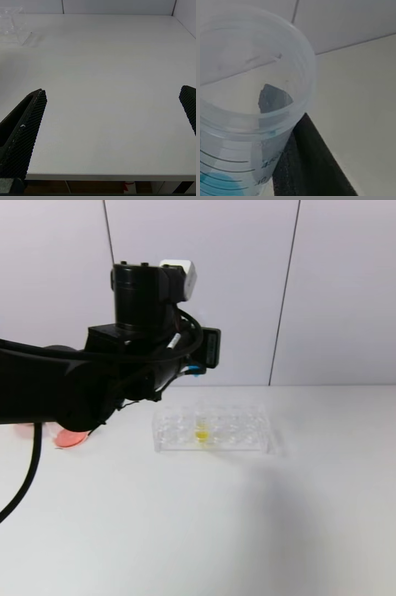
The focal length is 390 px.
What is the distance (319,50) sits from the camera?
0.560 m

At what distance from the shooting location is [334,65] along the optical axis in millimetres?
561

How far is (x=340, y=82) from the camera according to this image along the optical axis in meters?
0.541

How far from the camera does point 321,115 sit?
496 mm

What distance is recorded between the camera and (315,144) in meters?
0.104

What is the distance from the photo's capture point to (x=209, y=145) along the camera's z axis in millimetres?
95

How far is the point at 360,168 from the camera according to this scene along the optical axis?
17.89 inches

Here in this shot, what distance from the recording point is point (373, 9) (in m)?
0.553
